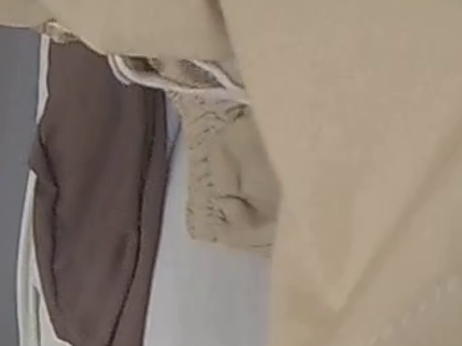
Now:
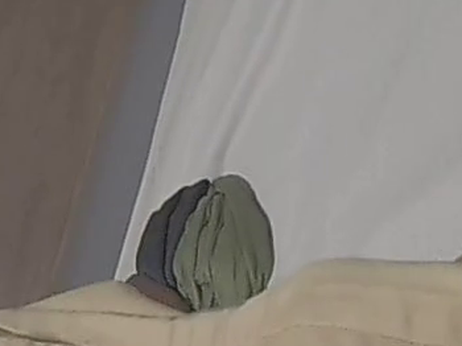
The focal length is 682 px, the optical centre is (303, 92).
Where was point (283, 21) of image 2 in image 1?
out of view
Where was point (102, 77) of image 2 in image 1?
out of view
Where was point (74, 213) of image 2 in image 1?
out of view
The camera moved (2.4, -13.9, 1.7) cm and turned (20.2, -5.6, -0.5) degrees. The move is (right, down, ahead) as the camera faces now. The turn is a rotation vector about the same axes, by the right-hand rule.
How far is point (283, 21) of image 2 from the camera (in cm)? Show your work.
Match in image 1: out of view, so can't triangulate
Depth ~ 65.4 cm
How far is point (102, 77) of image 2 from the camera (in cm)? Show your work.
Match in image 1: out of view, so can't triangulate
Depth ~ 119.7 cm
